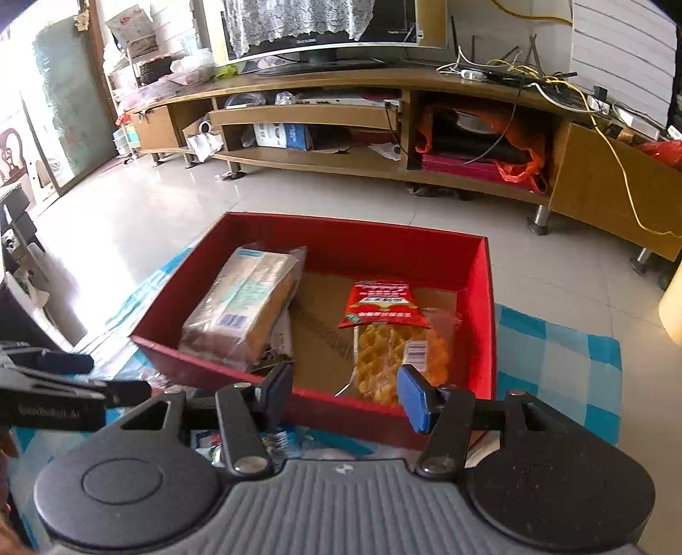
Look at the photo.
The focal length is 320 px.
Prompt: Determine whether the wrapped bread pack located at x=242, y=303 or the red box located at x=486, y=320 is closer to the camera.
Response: the red box

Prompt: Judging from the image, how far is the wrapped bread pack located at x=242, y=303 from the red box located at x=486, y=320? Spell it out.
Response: one hundred ninety-one millimetres

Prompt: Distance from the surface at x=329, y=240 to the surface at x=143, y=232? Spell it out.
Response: one thousand ten millimetres

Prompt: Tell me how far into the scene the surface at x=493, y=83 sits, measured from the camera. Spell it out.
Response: five hundred seventy-nine millimetres

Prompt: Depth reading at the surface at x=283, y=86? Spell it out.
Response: seven hundred thirty-two millimetres

